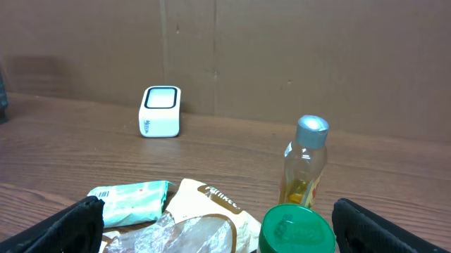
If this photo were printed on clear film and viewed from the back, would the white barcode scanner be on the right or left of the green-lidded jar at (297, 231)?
Right.
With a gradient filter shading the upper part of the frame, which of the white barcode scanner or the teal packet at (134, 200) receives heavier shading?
The white barcode scanner.
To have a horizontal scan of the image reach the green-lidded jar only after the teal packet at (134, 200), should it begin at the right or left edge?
Left.
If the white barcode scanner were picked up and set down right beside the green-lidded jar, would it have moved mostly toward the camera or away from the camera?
Toward the camera.
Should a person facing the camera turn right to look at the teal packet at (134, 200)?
Yes.
